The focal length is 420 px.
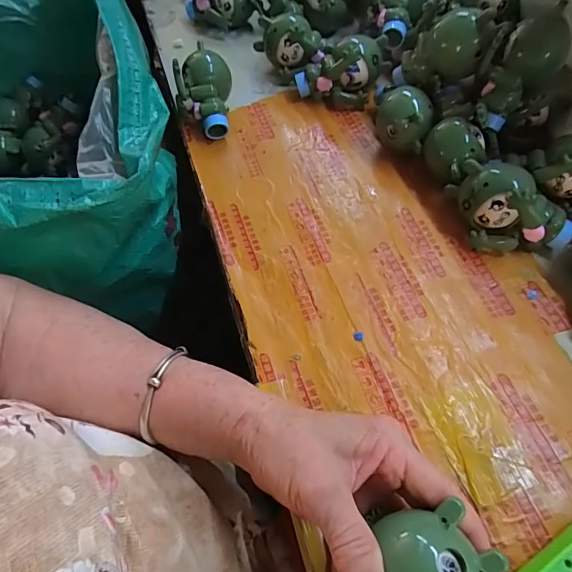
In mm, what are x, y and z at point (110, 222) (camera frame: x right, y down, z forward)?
(-131, -47, 317)

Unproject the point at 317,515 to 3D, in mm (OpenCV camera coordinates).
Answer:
(15, 112, 206)

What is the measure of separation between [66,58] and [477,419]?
2.255 ft

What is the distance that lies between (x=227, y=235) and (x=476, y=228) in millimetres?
223

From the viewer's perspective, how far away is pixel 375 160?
44.5 centimetres

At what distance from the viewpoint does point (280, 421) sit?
239mm

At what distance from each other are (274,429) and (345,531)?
0.062m

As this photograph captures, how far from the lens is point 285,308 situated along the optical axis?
0.355 meters

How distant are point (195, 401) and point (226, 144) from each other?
0.305m

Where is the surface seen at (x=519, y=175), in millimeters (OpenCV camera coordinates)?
(194, -92, 353)

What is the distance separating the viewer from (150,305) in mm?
466

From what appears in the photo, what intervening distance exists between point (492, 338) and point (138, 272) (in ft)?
1.033

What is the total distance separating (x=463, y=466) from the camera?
11.22 inches

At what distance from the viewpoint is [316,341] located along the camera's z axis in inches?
13.33

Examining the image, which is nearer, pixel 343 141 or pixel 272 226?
pixel 272 226

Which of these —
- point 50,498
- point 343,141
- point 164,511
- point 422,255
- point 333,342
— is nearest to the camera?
point 50,498

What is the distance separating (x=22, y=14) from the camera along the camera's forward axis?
0.493m

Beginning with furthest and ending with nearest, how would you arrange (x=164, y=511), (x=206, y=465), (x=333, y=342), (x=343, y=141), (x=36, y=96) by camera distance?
(x=36, y=96)
(x=343, y=141)
(x=333, y=342)
(x=206, y=465)
(x=164, y=511)

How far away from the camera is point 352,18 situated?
0.565m

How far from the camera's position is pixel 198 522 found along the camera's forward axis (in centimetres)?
27.0

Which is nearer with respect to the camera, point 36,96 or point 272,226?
point 272,226

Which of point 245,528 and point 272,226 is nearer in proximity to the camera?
point 245,528

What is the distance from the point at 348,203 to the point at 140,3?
49.4cm
